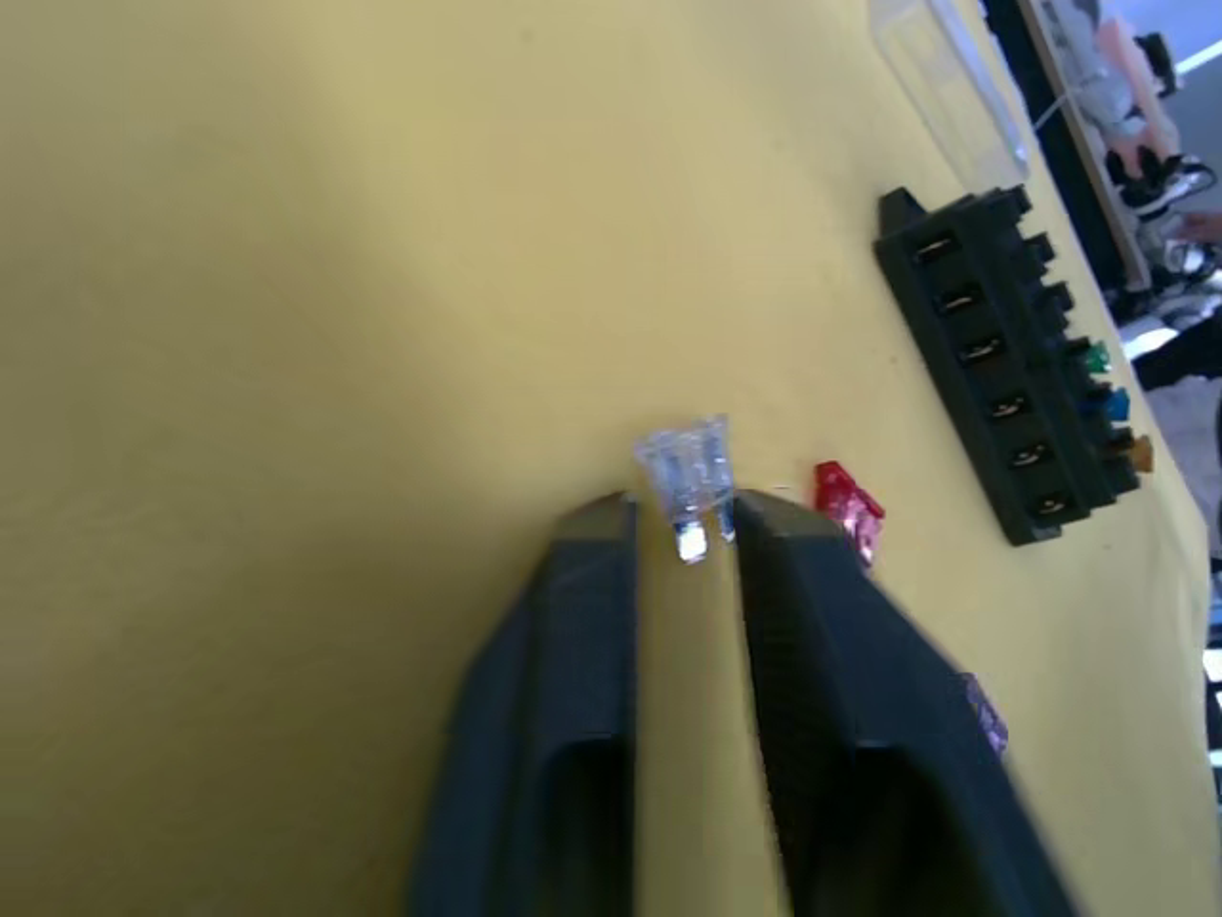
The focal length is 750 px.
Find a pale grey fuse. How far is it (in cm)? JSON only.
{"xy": [686, 472], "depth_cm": 10.2}
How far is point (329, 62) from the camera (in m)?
0.091
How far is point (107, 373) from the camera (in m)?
0.065
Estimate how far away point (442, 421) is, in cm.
8.6
